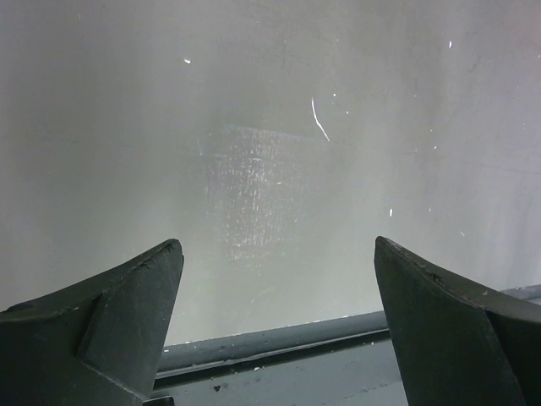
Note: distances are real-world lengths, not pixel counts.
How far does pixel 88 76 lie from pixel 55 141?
0.153ft

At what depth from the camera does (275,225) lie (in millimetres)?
295

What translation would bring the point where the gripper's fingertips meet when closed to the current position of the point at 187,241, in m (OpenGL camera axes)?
(-0.071, -0.011, -0.113)

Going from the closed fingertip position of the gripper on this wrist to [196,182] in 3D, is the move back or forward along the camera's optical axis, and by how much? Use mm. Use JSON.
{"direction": "forward", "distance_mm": 106}

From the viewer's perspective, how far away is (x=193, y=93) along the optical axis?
24.0 centimetres

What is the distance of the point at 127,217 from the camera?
238mm

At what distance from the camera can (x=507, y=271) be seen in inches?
19.44

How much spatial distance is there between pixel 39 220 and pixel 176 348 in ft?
0.493

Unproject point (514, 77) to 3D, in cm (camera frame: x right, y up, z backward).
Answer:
(29.4, 15.5, -40.1)

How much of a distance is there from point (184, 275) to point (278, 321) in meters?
0.109

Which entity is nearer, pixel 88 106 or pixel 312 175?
pixel 88 106

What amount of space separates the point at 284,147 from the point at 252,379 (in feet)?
0.732

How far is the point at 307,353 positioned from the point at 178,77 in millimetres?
292

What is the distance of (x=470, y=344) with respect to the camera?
7.4cm

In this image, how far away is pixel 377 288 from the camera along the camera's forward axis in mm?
371

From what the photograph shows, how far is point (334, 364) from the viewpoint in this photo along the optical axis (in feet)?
1.195

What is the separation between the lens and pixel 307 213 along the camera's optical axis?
0.307 metres

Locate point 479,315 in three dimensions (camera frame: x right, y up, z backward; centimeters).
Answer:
(4.4, -2.4, -7.0)

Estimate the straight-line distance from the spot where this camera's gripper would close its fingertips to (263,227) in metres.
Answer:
0.141

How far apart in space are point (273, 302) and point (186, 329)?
0.082 m

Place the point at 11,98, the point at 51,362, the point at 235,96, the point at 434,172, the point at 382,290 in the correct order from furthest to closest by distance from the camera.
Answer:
the point at 434,172
the point at 235,96
the point at 11,98
the point at 382,290
the point at 51,362

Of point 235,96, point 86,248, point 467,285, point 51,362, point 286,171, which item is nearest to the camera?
point 51,362

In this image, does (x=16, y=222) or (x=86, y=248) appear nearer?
(x=16, y=222)

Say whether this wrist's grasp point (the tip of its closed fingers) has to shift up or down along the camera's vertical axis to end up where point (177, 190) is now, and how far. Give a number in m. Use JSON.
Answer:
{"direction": "up", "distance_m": 0.029}

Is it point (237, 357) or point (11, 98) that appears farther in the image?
point (237, 357)

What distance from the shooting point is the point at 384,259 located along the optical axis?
134 mm

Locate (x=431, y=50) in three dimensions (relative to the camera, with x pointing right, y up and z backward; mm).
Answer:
(159, 156, -332)
